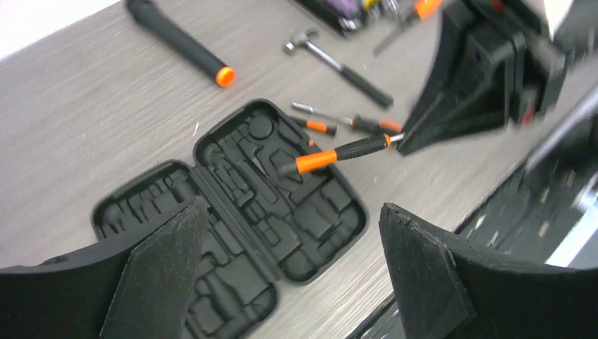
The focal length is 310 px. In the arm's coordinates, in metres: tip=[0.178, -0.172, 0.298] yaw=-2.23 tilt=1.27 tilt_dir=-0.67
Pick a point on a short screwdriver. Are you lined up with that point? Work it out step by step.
Short screwdriver: pixel (366, 146)
Where the gripper would land if it went straight down: (284, 263)
Offset right in the picture ~ 0.060 m
Offset up in the picture ~ 0.069 m
Picture right, in the arm's axes = (cos(yaw), sin(yaw)) = (cos(-2.23), sin(-2.23)) = (-0.612, -0.790)
Picture up, in the arm's axes = (-sin(yaw), cos(yaw)) = (0.790, -0.612)
Move = offset right * picture right + offset up * picture up = 0.060 * (-0.612, -0.790) + 0.069 * (0.790, -0.612) = (0.018, -0.090) m
New position = tip + move = (0.178, -0.172) + (0.018, -0.090) = (0.196, -0.262) m
Distance to move = sqrt(0.018**2 + (-0.090)**2) = 0.092 m
Lined up (within 0.02 m)? 0.092 >= 0.02, so no
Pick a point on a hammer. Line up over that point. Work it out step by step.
Hammer: pixel (383, 99)
Where the gripper would land if it went straight down: (284, 263)
Offset right in the picture ~ 0.157 m
Offset up in the picture ~ 0.261 m
Picture right, in the arm's axes = (cos(yaw), sin(yaw)) = (cos(-2.23), sin(-2.23)) = (-0.612, -0.790)
Picture up, in the arm's axes = (-sin(yaw), cos(yaw)) = (0.790, -0.612)
Move = offset right * picture right + offset up * picture up = 0.157 * (-0.612, -0.790) + 0.261 * (0.790, -0.612) = (0.110, -0.284) m
New position = tip + move = (0.178, -0.172) + (0.110, -0.284) = (0.288, -0.456) m
Distance to move = sqrt(0.110**2 + (-0.284)**2) = 0.305 m
Lined up before moving (within 0.02 m)? 0.305 >= 0.02, so no
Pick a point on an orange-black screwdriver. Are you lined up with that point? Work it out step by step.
Orange-black screwdriver: pixel (316, 126)
Where the gripper would land if it went straight down: (284, 263)
Offset right in the picture ~ 0.046 m
Offset up in the picture ~ 0.208 m
Picture right, in the arm's axes = (cos(yaw), sin(yaw)) = (cos(-2.23), sin(-2.23)) = (-0.612, -0.790)
Picture up, in the arm's axes = (-sin(yaw), cos(yaw)) = (0.790, -0.612)
Move = offset right * picture right + offset up * picture up = 0.046 * (-0.612, -0.790) + 0.208 * (0.790, -0.612) = (0.136, -0.164) m
New position = tip + move = (0.178, -0.172) + (0.136, -0.164) = (0.314, -0.336) m
Distance to move = sqrt(0.136**2 + (-0.164)**2) = 0.213 m
Lined up (within 0.02 m)? 0.213 >= 0.02, so no
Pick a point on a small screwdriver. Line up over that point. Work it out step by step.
Small screwdriver: pixel (372, 126)
Where the gripper would land if it went straight down: (284, 263)
Offset right in the picture ~ 0.131 m
Offset up in the picture ~ 0.203 m
Picture right, in the arm's axes = (cos(yaw), sin(yaw)) = (cos(-2.23), sin(-2.23)) = (-0.612, -0.790)
Picture up, in the arm's axes = (-sin(yaw), cos(yaw)) = (0.790, -0.612)
Move = offset right * picture right + offset up * picture up = 0.131 * (-0.612, -0.790) + 0.203 * (0.790, -0.612) = (0.080, -0.228) m
New position = tip + move = (0.178, -0.172) + (0.080, -0.228) = (0.258, -0.400) m
Distance to move = sqrt(0.080**2 + (-0.228)**2) = 0.242 m
Lined up before moving (within 0.02 m)? 0.242 >= 0.02, so no
